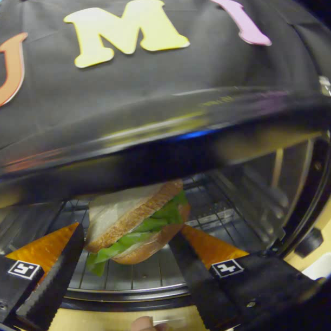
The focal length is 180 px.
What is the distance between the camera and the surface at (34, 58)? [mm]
317 millimetres
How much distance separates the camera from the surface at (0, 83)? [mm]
311 millimetres
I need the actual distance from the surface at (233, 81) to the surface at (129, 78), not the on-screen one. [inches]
13.3 inches
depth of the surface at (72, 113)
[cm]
42.2 centimetres
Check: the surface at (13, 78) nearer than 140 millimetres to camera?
no
